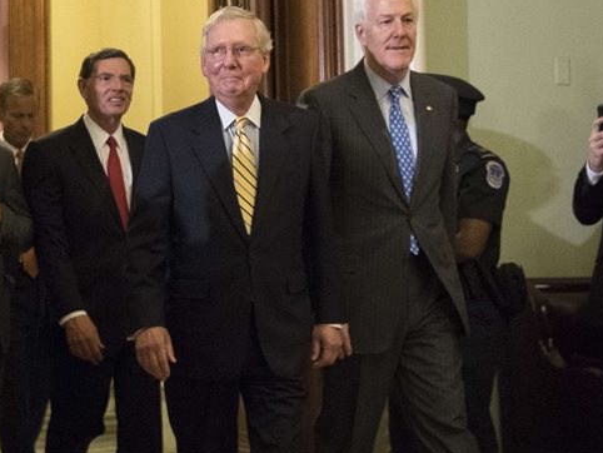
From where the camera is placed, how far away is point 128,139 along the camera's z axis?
4.61 meters

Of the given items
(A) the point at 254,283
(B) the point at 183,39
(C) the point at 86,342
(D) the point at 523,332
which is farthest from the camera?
(B) the point at 183,39

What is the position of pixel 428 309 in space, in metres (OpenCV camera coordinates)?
(0.32, 0.21, 3.80)

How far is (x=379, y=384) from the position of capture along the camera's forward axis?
3768 mm

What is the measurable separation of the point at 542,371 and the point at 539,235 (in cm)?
66

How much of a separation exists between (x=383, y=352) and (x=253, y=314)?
412 millimetres

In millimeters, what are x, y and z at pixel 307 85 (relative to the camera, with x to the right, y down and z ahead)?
(20, -503, 5283)

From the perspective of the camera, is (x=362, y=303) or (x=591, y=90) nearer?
(x=362, y=303)

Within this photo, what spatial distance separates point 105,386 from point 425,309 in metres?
1.15

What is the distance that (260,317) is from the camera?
3.49 m

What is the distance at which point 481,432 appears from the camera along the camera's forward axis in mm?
4815

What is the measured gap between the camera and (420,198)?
151 inches

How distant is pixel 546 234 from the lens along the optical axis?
17.9 ft

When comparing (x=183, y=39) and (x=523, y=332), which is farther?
(x=183, y=39)

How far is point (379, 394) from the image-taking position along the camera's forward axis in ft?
12.4

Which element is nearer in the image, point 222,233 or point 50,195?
point 222,233

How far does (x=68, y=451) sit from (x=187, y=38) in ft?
12.4

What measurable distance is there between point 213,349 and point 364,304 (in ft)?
1.48

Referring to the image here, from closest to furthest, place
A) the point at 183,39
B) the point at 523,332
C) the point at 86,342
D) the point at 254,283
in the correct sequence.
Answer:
the point at 254,283, the point at 86,342, the point at 523,332, the point at 183,39

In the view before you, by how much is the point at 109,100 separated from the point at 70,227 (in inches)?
16.2

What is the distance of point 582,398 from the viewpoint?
4.80 m

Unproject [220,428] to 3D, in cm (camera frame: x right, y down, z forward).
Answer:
(-19, 48, 355)

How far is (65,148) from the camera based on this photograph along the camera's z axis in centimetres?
445
